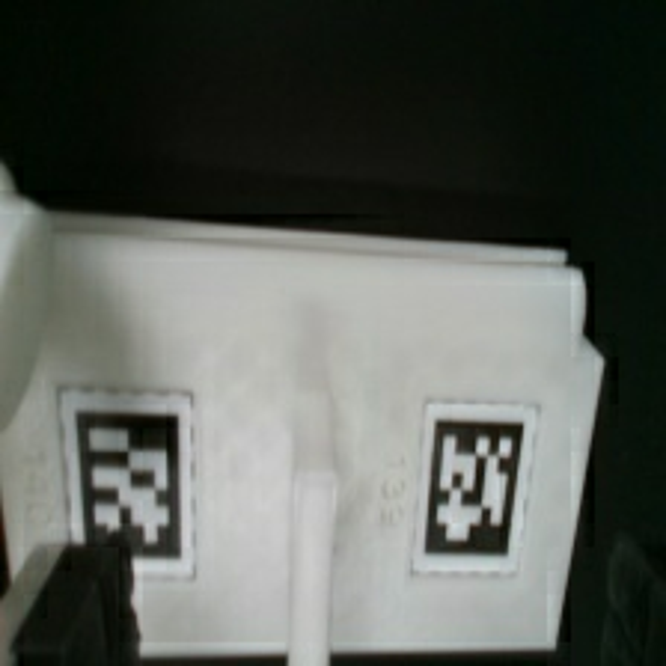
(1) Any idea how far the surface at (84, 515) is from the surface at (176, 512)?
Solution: about 0.7 inches
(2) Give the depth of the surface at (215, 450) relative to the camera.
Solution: about 3.9 inches
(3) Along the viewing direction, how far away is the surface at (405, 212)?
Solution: about 4.1 inches
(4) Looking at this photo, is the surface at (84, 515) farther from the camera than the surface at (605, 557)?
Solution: no
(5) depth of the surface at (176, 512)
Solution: about 4.0 inches
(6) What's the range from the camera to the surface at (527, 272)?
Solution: about 3.9 inches
